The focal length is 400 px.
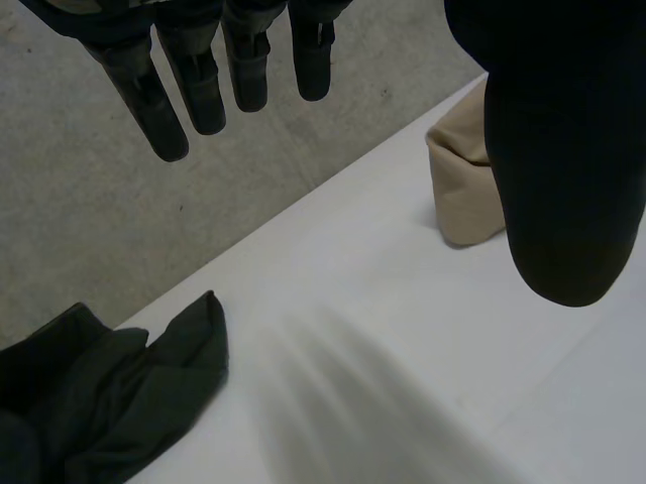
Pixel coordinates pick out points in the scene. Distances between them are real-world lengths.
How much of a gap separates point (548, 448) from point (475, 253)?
0.162 meters

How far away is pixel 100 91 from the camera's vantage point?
0.553 metres

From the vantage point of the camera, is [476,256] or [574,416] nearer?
[574,416]

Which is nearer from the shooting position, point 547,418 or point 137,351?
point 547,418

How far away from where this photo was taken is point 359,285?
35.7 centimetres

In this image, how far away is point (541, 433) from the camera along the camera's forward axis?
18.1 cm

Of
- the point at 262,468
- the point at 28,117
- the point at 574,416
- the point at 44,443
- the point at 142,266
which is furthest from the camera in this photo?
the point at 142,266

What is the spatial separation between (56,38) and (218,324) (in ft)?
1.460

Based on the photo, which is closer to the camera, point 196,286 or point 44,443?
point 44,443

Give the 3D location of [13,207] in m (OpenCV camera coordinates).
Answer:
(-0.427, -0.053, 0.540)

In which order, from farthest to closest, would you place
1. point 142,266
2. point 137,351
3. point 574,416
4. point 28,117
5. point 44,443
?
point 142,266, point 28,117, point 137,351, point 44,443, point 574,416

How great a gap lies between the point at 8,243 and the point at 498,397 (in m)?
0.635

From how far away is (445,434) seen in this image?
204mm

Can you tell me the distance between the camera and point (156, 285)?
638 millimetres

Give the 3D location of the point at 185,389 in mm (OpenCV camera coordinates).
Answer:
(-113, 118, 321)

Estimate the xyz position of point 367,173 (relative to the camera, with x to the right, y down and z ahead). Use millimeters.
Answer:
(69, -113, 624)

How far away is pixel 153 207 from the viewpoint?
0.613 meters

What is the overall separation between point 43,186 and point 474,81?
779 millimetres

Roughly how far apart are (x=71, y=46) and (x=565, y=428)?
26.38 inches

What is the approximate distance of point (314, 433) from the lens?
247 mm

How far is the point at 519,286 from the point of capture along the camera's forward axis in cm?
26.1

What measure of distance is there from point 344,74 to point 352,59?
1.15 inches

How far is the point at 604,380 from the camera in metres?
0.186
